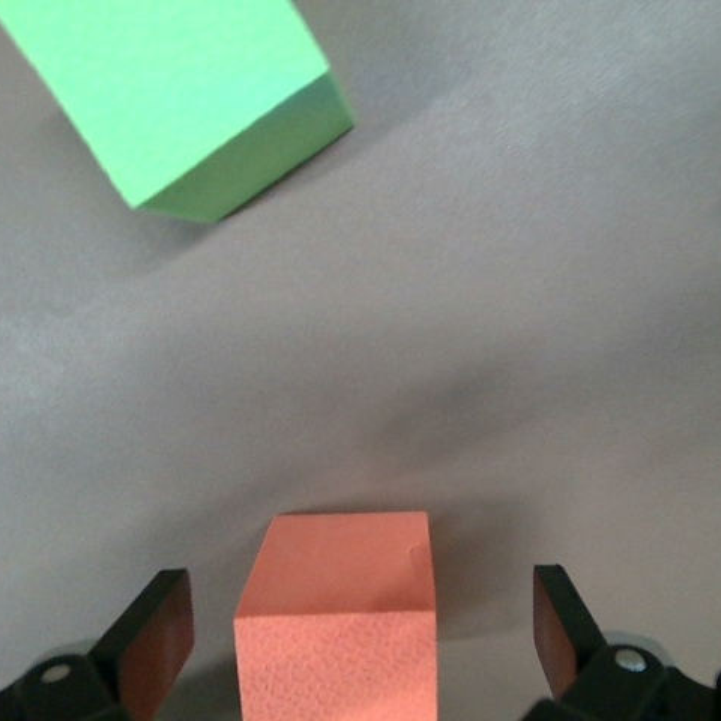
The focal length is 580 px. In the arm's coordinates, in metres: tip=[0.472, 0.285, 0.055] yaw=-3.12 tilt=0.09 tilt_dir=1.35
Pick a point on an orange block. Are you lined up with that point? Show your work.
Orange block: pixel (337, 609)
Where the gripper would land: (376, 489)
Offset right in the picture ≈ -0.007 m
Offset up in the picture ≈ -0.008 m
Picture right, in the arm's axes = (cos(yaw), sin(yaw)) = (cos(-3.12), sin(-3.12)) = (-1.000, -0.022)
Picture up, in the arm's axes = (-sin(yaw), cos(yaw)) = (0.022, -1.000)
Move = offset right · picture right + offset up · picture up = -0.007 · (-1.000, -0.022) + (-0.008) · (0.022, -1.000) = (0.007, 0.008) m
New position = tip + move = (0.472, 0.285) + (0.007, 0.008) = (0.479, 0.293) m
Length of the move = √(0.007² + 0.008²) = 0.011 m
Lined up (within 0.02 m)? 0.011 < 0.02, so yes
